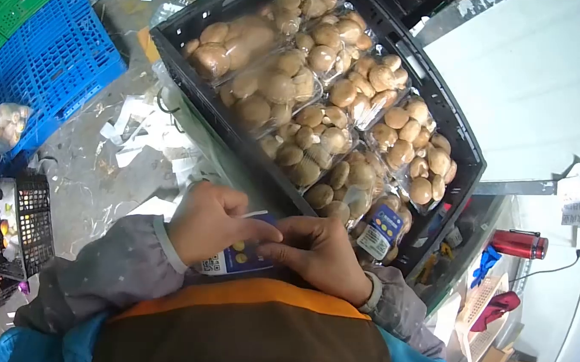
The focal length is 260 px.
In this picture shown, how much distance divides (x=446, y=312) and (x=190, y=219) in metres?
0.778

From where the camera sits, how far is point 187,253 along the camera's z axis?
21.9cm

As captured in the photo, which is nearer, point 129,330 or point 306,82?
point 129,330

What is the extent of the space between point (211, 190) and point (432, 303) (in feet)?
2.282

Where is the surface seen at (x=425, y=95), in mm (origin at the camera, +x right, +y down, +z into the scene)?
(304, -181, 499)

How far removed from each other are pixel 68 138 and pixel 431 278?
6.286 ft

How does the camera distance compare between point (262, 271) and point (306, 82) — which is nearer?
point (262, 271)

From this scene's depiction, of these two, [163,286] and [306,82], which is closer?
[163,286]

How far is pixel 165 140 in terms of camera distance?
115.1 centimetres

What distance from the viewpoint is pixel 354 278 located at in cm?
24.6

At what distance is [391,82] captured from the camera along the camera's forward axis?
0.443 metres

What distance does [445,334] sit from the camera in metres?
0.614

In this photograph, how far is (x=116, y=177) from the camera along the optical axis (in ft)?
3.535

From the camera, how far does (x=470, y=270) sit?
2.207 ft

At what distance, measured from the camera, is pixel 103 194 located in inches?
41.79

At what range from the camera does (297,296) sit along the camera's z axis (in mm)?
224

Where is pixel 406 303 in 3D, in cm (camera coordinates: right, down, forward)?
(13.4, 13.5, 24.9)

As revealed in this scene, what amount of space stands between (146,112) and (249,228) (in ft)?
3.745

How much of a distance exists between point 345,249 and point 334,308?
0.197 ft

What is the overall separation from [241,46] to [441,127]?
0.464 m

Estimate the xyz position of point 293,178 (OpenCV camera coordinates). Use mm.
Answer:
(6, -4, 427)

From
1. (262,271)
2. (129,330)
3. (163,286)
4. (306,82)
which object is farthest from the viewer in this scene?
(306,82)

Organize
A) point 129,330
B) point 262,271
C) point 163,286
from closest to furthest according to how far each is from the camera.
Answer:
point 129,330
point 163,286
point 262,271
